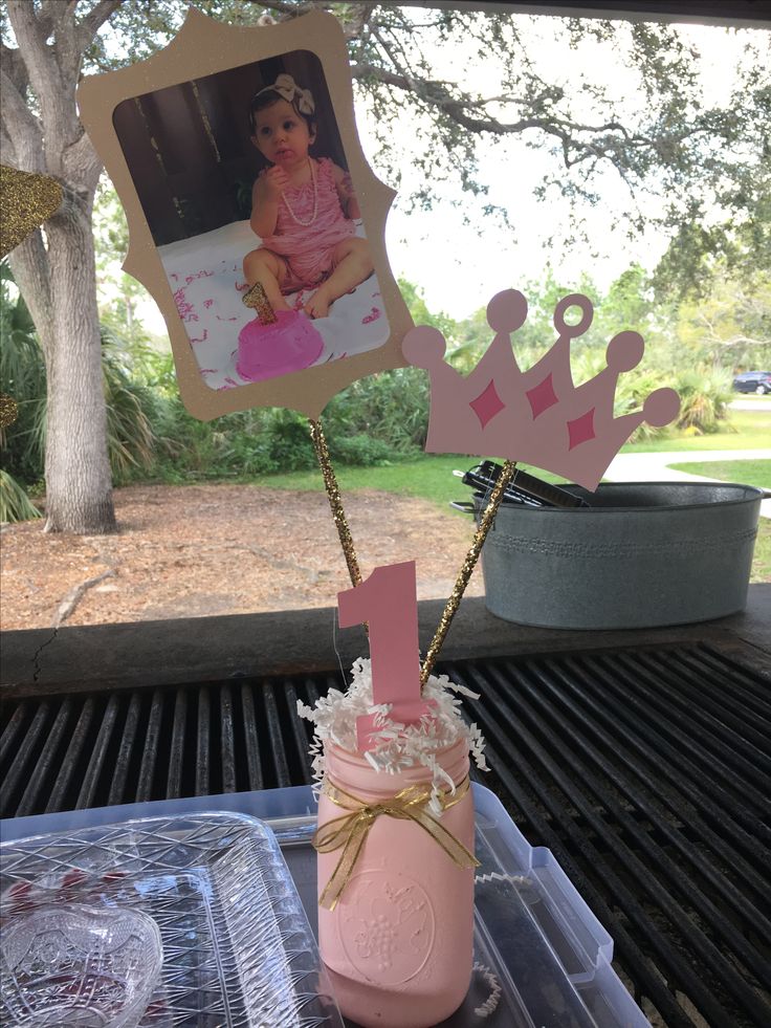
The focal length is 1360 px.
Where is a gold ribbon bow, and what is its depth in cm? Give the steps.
Location: (364, 822)
Edges: (315, 847), (466, 792)
Size in pixels = sqrt((466 - 315)^2 + (847 - 792)^2) = 161 px
Actual size: about 7.6 cm
Depth = focal length * actual size / size in pixels = 1360 * 7.6 / 161 = 64.2 cm
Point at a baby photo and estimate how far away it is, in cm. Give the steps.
Location: (255, 220)
Edges: (207, 75), (302, 368)
Size in pixels = sqrt((302 - 207)^2 + (368 - 75)^2) = 308 px
Actual size: about 15.7 cm
Depth = focal length * actual size / size in pixels = 1360 * 15.7 / 308 = 69.3 cm
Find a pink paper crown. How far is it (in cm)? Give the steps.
Location: (534, 396)
Edges: (409, 363), (673, 417)
Size in pixels = sqrt((673 - 409)^2 + (417 - 363)^2) = 269 px
Actual size: about 13.6 cm
Depth = focal length * actual size / size in pixels = 1360 * 13.6 / 269 = 68.8 cm
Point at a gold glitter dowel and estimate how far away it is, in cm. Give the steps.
Location: (466, 569)
Edges: (420, 684), (512, 460)
Size in pixels = sqrt((512 - 420)^2 + (684 - 460)^2) = 242 px
Actual size: about 12.5 cm
Depth = focal length * actual size / size in pixels = 1360 * 12.5 / 242 = 70.2 cm
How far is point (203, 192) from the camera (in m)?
0.69
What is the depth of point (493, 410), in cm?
69.1
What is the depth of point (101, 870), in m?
0.72
